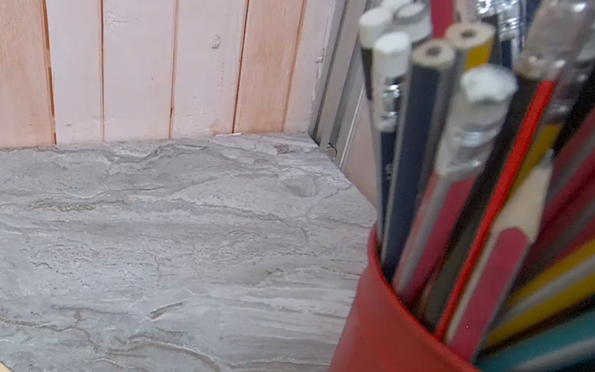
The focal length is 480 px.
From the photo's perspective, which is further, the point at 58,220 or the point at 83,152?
the point at 83,152

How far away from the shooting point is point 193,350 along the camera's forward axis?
259mm

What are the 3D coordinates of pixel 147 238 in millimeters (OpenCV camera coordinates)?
(-108, 34, 336)

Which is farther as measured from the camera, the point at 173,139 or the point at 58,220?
the point at 173,139

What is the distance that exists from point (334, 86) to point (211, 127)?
12.0cm

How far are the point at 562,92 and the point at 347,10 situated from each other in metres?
0.398

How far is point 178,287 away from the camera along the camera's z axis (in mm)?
300

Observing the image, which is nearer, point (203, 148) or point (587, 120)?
point (587, 120)

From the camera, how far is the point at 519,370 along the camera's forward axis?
0.401 feet

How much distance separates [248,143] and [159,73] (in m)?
0.110

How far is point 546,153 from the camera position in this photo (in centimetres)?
11.3

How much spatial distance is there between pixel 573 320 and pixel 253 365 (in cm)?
17.6

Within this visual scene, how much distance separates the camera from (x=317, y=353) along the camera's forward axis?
28.0 centimetres

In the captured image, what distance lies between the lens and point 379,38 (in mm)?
127

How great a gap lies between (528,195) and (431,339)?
38 mm

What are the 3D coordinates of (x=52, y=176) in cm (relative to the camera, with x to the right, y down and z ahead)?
(-21.1, -1.2, 38.5)

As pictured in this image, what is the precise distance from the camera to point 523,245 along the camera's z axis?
0.112 metres

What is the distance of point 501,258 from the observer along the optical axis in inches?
4.51

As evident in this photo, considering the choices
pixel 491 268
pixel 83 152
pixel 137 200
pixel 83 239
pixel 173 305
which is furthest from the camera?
pixel 83 152

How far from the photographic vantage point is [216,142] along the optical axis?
492 millimetres

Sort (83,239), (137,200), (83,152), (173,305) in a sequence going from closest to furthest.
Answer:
(173,305)
(83,239)
(137,200)
(83,152)

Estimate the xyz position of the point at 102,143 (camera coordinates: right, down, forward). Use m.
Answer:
(-0.189, -0.042, 0.448)

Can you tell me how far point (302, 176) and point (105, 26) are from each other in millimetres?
215
